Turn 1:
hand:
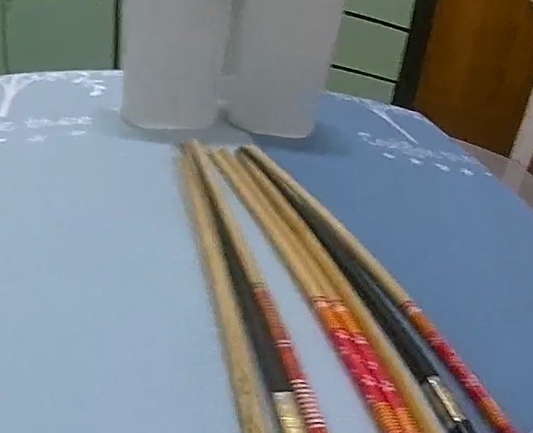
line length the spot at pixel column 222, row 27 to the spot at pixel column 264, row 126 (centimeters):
8.1
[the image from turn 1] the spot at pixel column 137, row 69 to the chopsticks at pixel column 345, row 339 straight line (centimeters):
22.5
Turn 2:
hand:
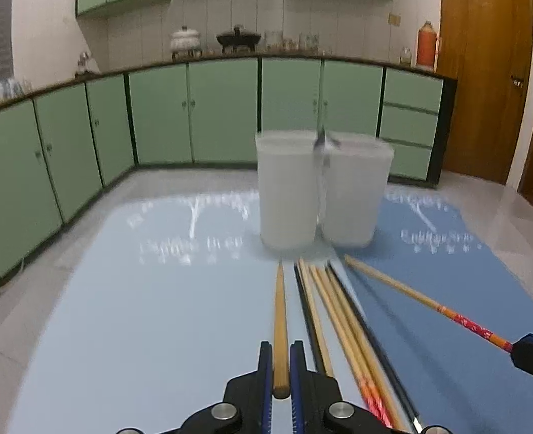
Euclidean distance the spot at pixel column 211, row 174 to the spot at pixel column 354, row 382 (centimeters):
193.7
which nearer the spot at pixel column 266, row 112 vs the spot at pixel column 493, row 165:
spot at pixel column 266, row 112
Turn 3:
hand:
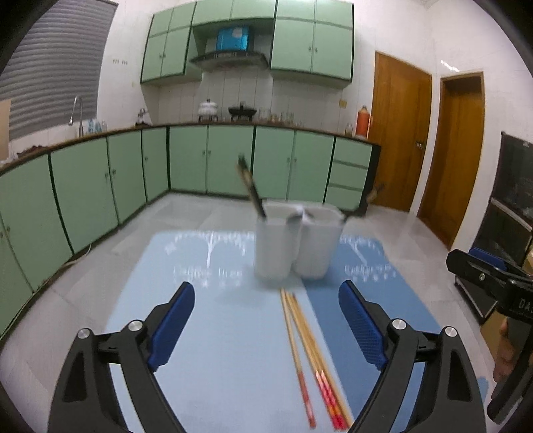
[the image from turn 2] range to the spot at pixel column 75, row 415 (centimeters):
17.2
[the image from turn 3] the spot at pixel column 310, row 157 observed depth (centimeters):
177.6
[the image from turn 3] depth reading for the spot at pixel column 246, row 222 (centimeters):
166.4
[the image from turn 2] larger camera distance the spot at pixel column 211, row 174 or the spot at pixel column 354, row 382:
spot at pixel column 211, row 174
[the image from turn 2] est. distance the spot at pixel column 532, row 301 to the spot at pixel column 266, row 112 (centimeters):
180.7
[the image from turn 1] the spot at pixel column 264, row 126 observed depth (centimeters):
35.8
